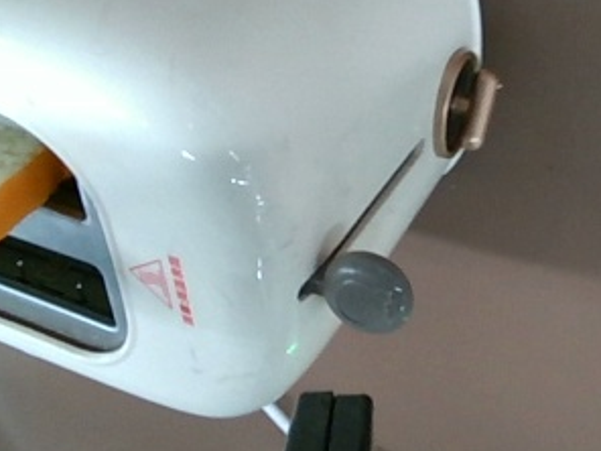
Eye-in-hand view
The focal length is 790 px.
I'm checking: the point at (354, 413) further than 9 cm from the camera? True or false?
true
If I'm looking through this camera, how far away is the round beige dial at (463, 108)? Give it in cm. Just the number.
26.8
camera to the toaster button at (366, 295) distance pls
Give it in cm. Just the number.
19.8
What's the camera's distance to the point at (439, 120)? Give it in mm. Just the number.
256
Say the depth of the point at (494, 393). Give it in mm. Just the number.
419
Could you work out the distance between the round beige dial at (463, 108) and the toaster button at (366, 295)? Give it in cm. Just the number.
9.9
